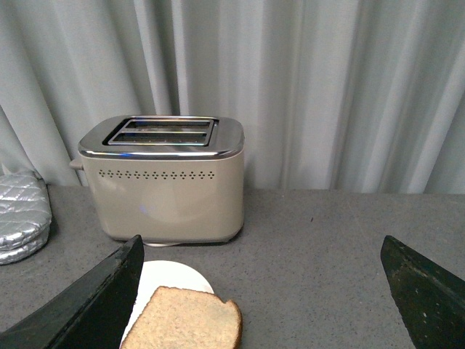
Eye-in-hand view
From the camera's view, which side of the gripper, left or right, is opposite the side the toaster at [165, 174] is on?
[1] right
[2] left
1
In top-left-origin pixel coordinates, would checking whether the y of the toaster at [165, 174] exceeds the y of the bread at [179, 319] return true?
[1] no
[2] yes
1
Could a small leftward step, from the camera's view, help line the gripper up with the toaster at [165, 174]?
[1] no
[2] yes
2
